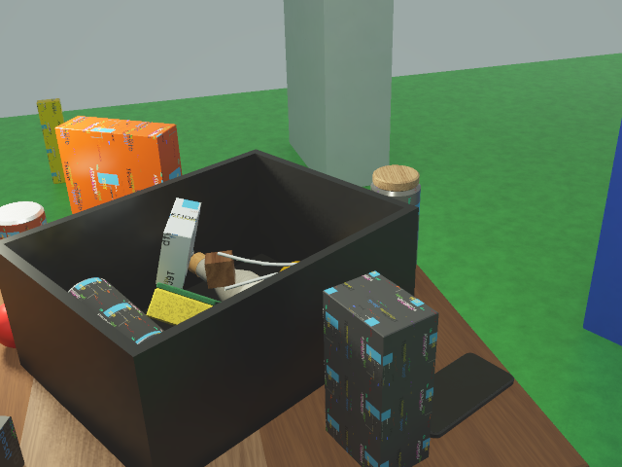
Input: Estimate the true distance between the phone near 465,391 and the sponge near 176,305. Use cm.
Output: Around 33.7 cm, point to point.
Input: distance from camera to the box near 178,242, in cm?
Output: Maybe 80.3 cm.
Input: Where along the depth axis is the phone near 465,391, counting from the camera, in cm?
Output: The phone near 465,391 sits about 79.2 cm away.
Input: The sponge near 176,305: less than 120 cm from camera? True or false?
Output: True
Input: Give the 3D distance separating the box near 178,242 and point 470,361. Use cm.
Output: Roughly 37.5 cm in a straight line.
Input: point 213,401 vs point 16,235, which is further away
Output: Point 16,235.
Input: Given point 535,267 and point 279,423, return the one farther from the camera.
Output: It would be point 535,267.
